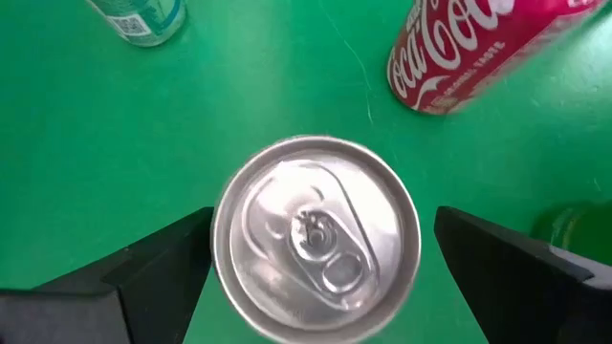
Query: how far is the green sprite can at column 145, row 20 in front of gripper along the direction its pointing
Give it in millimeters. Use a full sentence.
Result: Only counting the approach direction, the green sprite can at column 145, row 20 is forward of the fingertip plane by 125 millimeters.
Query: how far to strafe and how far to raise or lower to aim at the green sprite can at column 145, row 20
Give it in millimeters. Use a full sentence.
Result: Aligning the claw with the green sprite can at column 145, row 20 in the tool frame takes 114 millimeters left and 76 millimeters up.
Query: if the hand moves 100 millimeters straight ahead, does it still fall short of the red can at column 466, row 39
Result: No.
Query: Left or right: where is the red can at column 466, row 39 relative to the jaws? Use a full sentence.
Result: The red can at column 466, row 39 is positioned to the gripper's right.
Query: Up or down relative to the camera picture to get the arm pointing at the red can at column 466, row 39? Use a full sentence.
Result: In the wrist camera frame, the gripper points at the red can at column 466, row 39 by going up.
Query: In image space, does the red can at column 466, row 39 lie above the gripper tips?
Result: Yes.
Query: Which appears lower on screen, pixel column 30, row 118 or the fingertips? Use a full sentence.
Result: The fingertips are lower in the photo.
